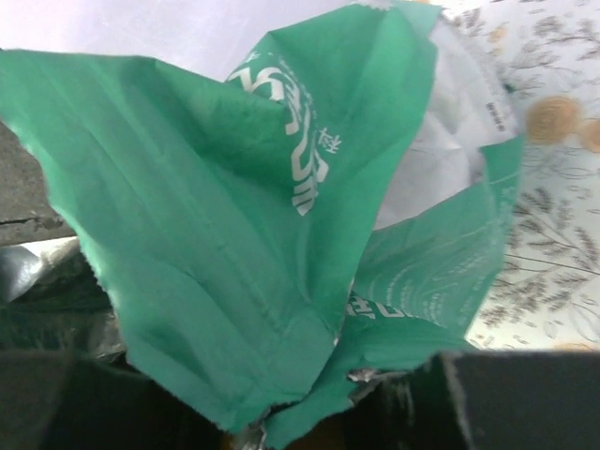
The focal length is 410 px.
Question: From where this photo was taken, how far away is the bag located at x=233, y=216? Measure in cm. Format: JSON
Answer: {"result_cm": 6.6}

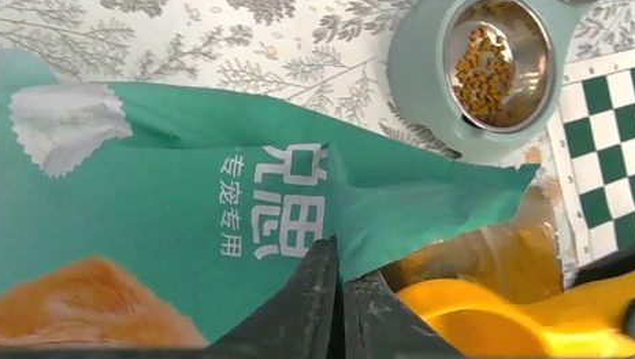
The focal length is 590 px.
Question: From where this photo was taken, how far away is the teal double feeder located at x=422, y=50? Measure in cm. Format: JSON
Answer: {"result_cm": 48.2}

